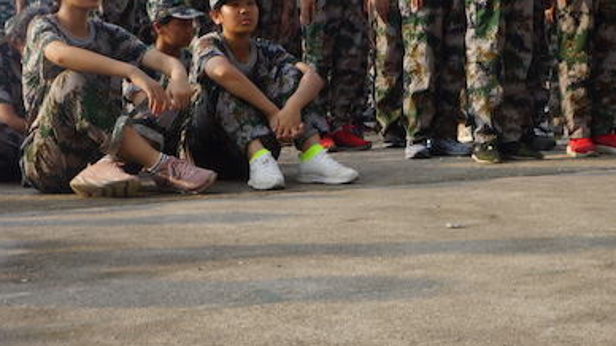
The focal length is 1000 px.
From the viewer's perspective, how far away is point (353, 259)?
266 cm

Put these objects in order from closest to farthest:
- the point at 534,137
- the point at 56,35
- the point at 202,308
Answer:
the point at 202,308 < the point at 56,35 < the point at 534,137

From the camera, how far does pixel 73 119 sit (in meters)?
4.53

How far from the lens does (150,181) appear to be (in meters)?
5.26

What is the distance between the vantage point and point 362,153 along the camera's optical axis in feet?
21.3

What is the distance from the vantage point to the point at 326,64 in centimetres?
721

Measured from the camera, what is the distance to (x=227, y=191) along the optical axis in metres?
4.57

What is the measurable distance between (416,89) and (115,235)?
112 inches

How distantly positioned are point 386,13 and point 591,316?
4903 mm

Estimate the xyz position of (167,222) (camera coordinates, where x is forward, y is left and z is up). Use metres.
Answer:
(3.47, 0.47, -0.17)

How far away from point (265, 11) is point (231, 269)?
196 inches

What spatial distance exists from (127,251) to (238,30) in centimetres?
210

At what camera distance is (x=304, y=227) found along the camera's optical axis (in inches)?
126

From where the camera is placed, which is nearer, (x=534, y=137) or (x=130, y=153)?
(x=130, y=153)

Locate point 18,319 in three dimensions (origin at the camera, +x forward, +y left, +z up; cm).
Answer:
(218, 60, -30)

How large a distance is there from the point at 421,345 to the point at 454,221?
1413 mm

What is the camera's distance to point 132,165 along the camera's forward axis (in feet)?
15.7

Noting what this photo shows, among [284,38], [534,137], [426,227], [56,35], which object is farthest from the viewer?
[284,38]

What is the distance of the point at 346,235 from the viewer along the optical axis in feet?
9.92

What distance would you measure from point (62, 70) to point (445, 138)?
230 centimetres

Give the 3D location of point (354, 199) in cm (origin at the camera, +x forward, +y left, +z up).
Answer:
(396, -19, -10)

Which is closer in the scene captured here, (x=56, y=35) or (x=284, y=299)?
(x=284, y=299)

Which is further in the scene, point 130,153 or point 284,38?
point 284,38
